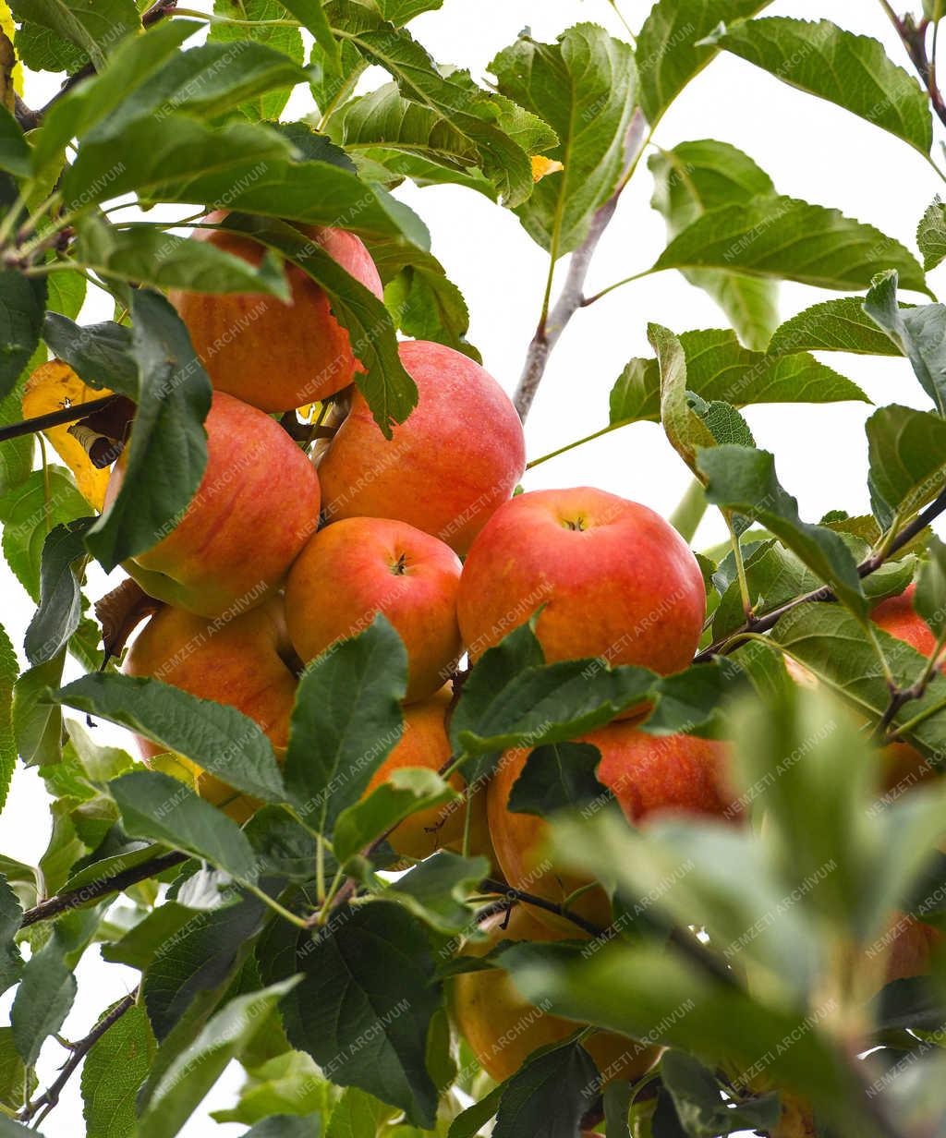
How far does the camera sit from the apple at x=583, y=580?
59.6 cm.
How far does the camera sit from the apple cluster at x=406, y=563?
63.6 cm.
How far does the camera sit from the green leaf at x=157, y=435?
52.3 cm.
How far does the camera sit from the red apple at x=632, y=788?
57.6 cm.
How far does the camera sit from pixel x=154, y=50?
45.1 cm.
How far does the camera sit from pixel x=640, y=407?
71.4 cm.
Pick the farther one: pixel x=917, y=127 or pixel x=203, y=92.
Pixel x=917, y=127.
Tell me the distance between the red apple at x=632, y=788 and the green leaf at x=157, y=435.
17.9 cm.
